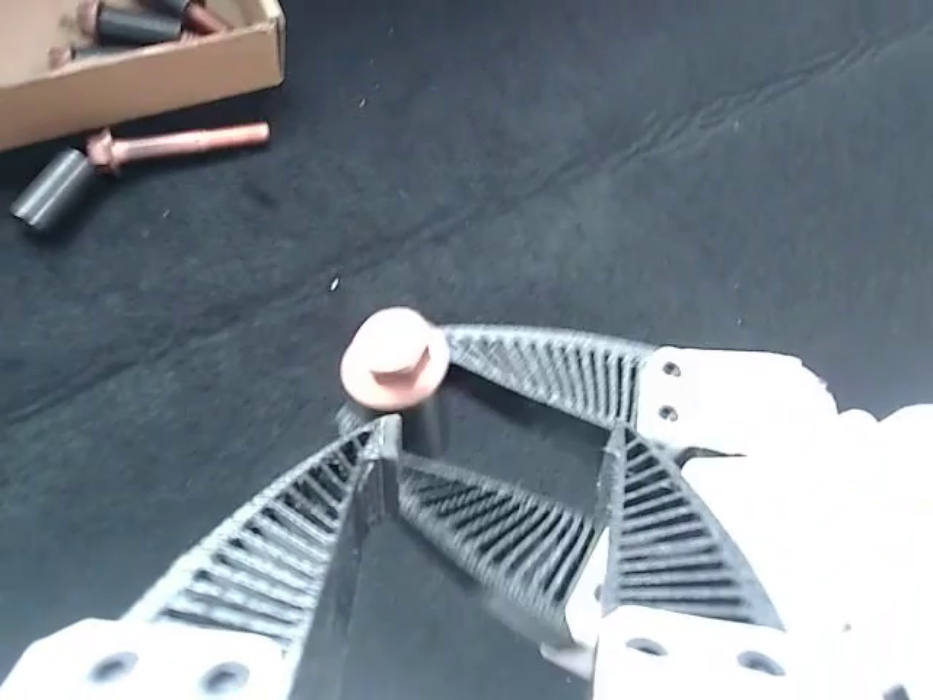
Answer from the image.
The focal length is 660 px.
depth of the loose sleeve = 11 in
